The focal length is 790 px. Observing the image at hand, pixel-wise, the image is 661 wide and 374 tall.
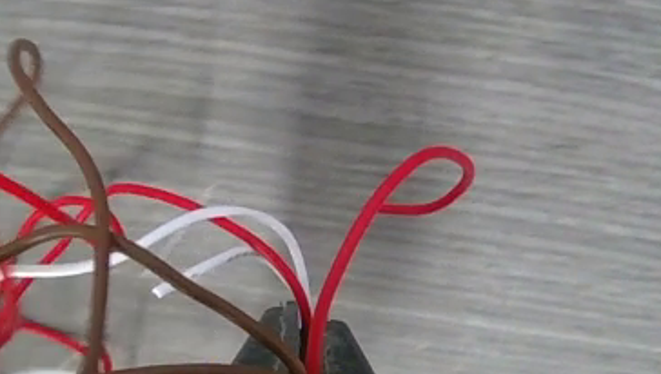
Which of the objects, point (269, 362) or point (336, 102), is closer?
point (269, 362)

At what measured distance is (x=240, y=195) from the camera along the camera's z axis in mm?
169

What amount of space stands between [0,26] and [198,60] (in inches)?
1.60

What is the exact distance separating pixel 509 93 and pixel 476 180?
0.019 metres

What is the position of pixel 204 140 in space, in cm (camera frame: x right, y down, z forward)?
(-2.7, -1.0, 16.6)

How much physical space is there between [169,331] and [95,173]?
4.1 centimetres

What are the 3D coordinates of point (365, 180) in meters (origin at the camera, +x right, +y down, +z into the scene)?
(0.007, -0.001, 0.168)

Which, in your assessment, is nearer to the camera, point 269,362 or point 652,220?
point 269,362

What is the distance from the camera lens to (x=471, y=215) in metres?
0.169

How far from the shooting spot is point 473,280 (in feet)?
0.570

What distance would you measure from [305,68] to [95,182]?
0.050 metres

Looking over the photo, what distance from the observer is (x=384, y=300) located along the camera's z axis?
17.5cm

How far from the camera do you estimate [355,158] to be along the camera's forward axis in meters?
0.167

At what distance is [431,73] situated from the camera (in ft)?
0.529

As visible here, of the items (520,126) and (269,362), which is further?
(520,126)

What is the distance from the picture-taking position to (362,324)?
0.177 metres

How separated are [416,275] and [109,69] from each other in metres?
0.078

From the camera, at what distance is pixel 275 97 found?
0.535ft

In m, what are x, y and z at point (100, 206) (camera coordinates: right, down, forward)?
(-0.048, 0.004, 0.164)

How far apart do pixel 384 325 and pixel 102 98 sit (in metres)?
0.079

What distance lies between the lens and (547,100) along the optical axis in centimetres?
16.2
